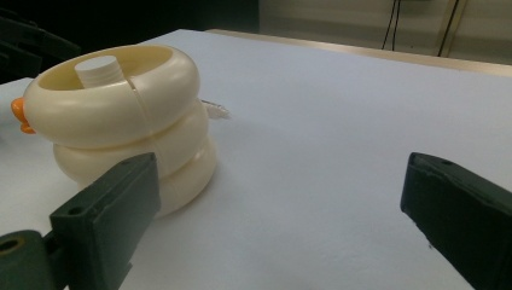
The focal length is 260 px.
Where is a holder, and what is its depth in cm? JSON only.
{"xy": [121, 114], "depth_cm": 13.2}
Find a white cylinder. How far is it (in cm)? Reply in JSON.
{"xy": [99, 69], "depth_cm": 16.8}
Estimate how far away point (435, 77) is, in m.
0.317
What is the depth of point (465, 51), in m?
1.218
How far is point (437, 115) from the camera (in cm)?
25.7
